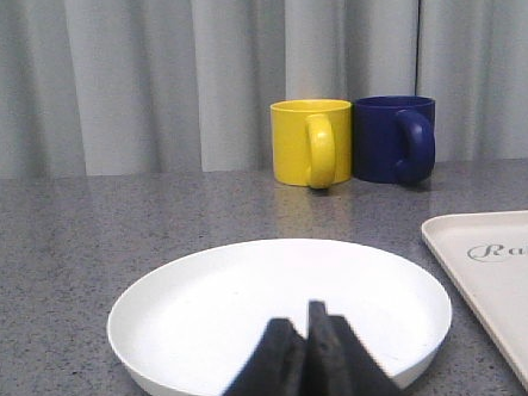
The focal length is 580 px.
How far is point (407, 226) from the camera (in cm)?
49.3
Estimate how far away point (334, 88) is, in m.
0.686
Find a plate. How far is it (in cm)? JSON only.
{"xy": [185, 328], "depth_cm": 34.1}
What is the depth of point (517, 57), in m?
0.676
